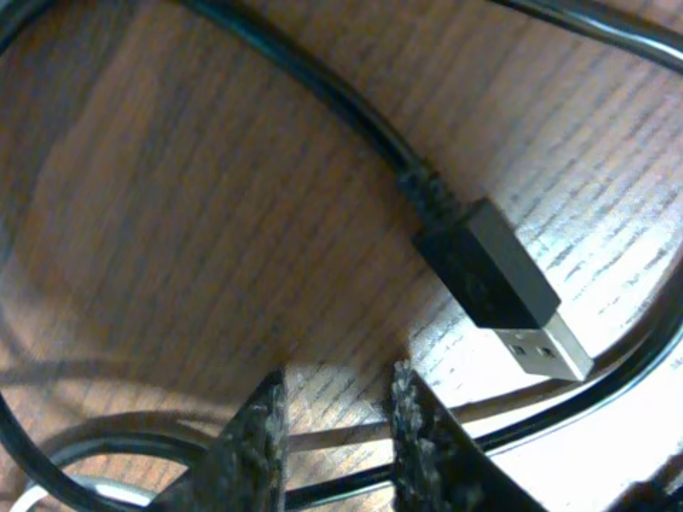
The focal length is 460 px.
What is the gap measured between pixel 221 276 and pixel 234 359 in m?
0.019

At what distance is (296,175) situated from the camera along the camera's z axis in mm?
81

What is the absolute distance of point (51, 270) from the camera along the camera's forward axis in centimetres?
9.1

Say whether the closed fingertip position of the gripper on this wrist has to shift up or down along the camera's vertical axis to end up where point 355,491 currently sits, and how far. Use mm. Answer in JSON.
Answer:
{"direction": "down", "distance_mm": 21}

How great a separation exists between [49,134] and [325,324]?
0.062 metres

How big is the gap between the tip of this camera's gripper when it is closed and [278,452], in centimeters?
1.7

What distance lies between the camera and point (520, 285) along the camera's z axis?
0.076m

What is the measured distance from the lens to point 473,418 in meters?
0.101

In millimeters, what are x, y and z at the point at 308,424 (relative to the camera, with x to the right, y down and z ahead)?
(-8, 38, 104)

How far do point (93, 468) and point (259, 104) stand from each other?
0.099m

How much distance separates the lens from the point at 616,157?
7.8cm

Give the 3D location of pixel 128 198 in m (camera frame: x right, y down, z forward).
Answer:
(-0.039, -0.011, 0.084)

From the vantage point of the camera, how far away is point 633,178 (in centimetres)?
7.9

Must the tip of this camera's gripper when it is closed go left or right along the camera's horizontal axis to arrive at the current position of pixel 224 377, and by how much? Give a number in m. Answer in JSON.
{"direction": "left", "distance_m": 0.023}

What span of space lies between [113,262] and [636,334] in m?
0.104

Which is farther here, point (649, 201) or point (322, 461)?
point (322, 461)

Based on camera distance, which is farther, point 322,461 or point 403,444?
point 322,461

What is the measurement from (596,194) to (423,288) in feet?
0.112

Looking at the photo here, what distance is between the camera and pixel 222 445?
2.61 inches

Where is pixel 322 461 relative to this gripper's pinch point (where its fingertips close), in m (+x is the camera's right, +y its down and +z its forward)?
(-0.002, 0.014, 0.013)

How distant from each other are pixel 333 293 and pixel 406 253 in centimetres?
1.6

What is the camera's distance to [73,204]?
85 millimetres

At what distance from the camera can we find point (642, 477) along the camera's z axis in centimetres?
10.5

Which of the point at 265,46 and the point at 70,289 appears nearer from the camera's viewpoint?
the point at 265,46

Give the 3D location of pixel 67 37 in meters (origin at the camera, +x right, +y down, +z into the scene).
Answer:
(-0.045, -0.036, 0.074)
